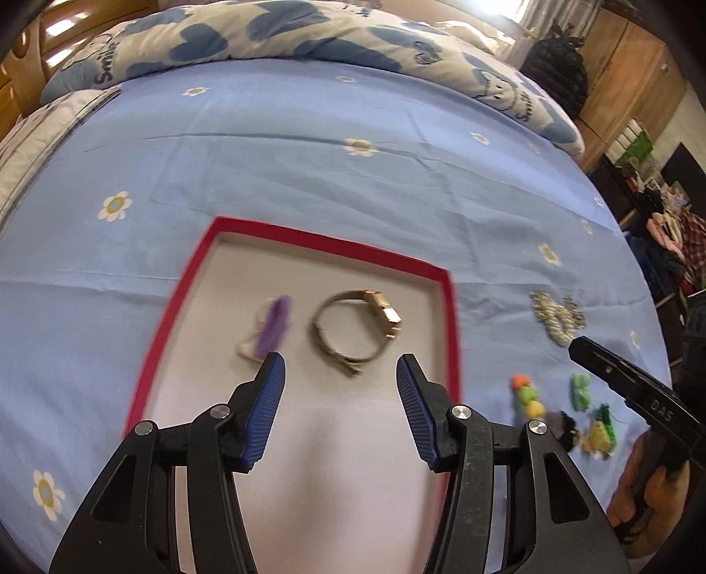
Does the wristwatch fit in 3 cm of space side to side? (Y/N)
N

Tell me how far into the scene the wristwatch sits, measured from the camera. In centimeters, please. Leave out the unit.
19.8

